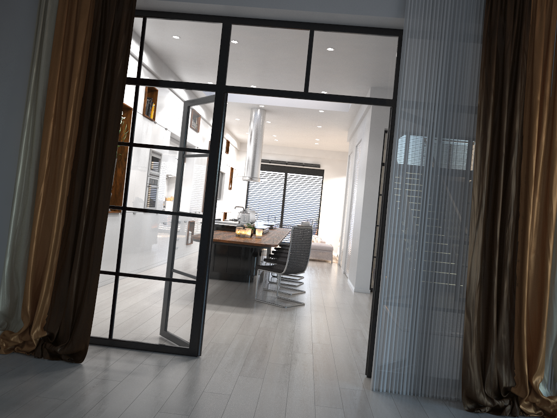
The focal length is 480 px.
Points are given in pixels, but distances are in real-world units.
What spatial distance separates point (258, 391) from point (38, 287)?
1782 millimetres

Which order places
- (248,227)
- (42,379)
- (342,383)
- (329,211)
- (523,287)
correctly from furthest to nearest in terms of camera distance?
(329,211)
(248,227)
(342,383)
(523,287)
(42,379)

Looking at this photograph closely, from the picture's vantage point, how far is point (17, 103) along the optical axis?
146 inches

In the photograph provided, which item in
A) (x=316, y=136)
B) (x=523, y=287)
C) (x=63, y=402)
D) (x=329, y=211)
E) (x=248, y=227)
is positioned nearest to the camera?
(x=63, y=402)

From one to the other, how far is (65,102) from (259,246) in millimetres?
2788

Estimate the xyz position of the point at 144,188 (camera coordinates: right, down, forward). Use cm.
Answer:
(-107, -7, 385)

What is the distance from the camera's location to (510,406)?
10.6 feet

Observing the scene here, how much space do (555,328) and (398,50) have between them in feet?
7.57

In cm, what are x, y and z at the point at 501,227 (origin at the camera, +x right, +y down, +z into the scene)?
(156, 22, 336)

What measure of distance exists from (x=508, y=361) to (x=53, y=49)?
397 centimetres

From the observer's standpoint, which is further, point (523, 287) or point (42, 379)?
point (523, 287)

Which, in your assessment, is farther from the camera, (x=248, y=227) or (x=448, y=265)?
(x=248, y=227)

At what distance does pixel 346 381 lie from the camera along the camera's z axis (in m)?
3.55

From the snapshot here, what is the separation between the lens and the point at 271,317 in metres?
5.39

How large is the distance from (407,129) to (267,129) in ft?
32.5

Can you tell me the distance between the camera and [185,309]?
3798 millimetres

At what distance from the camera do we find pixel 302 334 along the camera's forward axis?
4770 mm

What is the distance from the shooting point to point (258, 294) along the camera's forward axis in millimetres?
6719

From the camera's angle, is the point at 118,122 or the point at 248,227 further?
the point at 248,227

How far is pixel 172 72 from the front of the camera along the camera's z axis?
387 centimetres

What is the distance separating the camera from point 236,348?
13.5 ft

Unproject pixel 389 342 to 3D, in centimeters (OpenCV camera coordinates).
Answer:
(79, 104, 343)

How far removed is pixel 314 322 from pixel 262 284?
1936mm
